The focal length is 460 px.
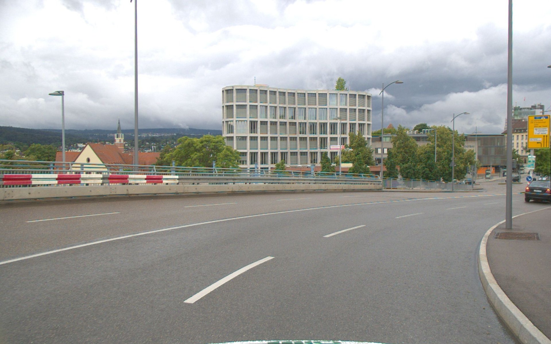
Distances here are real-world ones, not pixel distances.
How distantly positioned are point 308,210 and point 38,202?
888cm

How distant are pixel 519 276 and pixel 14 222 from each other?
34.4ft

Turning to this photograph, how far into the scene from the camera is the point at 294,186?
28.3 metres

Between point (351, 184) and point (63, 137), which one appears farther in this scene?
point (351, 184)

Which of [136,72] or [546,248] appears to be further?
[136,72]

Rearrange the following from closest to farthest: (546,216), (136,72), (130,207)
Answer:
(130,207) → (546,216) → (136,72)

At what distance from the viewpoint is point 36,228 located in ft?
32.6

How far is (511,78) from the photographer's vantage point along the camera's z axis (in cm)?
1297

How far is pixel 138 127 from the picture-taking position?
764 inches

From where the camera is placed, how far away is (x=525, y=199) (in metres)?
31.2

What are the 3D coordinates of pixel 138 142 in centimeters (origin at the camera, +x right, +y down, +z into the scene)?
(-592, -106, 1937)

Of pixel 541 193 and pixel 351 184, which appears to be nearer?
pixel 541 193

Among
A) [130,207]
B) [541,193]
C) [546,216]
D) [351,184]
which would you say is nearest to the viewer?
[130,207]

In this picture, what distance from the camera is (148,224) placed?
37.1ft

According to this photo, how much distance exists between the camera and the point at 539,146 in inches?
2111

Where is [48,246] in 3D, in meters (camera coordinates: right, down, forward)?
(-4.06, 1.30, 8.12)

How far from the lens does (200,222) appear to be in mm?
12173

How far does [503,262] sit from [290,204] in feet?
37.3

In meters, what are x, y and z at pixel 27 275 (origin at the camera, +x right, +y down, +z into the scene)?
(-3.31, 1.33, 6.07)

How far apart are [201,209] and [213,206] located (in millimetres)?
1530

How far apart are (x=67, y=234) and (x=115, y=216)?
120 inches

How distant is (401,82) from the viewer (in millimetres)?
37416

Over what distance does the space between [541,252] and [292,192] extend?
1939cm
